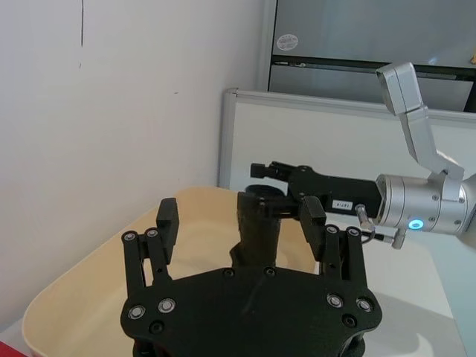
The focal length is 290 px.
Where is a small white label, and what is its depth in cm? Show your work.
Pixel: (288, 41)
Endpoints: (277, 42), (297, 42)
Size in the image = 297 − 277 = 20 px
True size ≈ 7.0 cm
Depth = focal length × true size / size in the image = 290 × 7.0 / 20 = 101.5 cm
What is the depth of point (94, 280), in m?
0.381
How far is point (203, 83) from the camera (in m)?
0.676
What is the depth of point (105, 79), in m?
0.407
